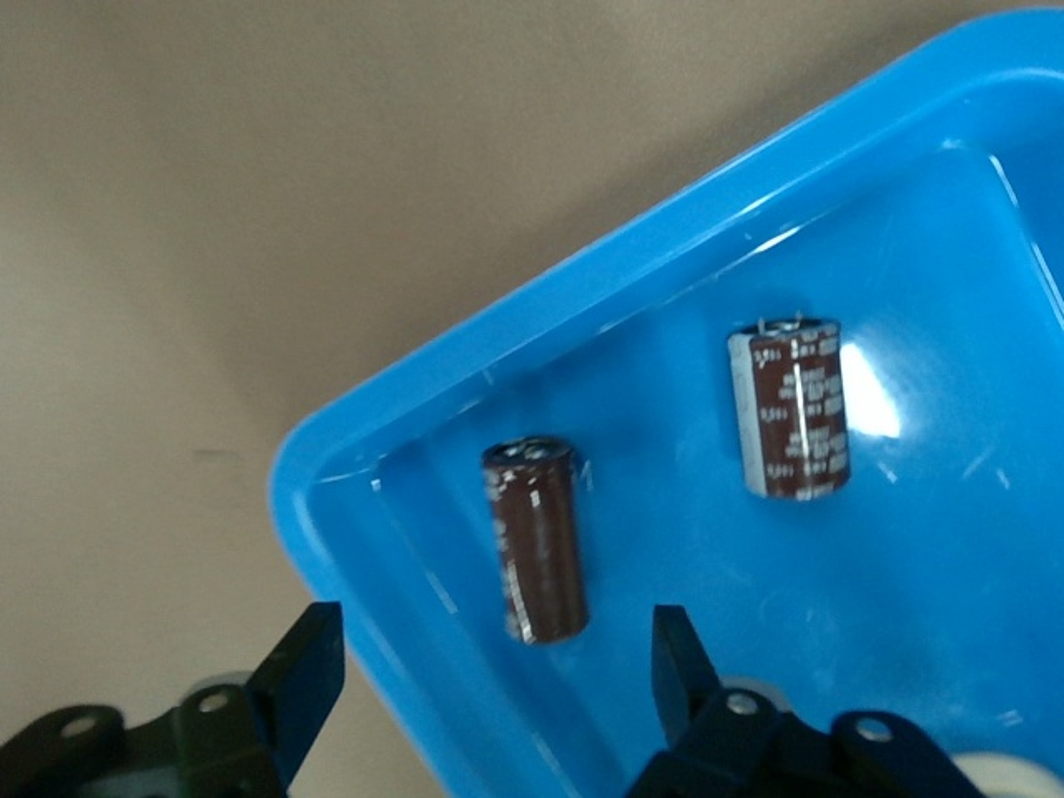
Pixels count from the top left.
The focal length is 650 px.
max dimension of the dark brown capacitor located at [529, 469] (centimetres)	7
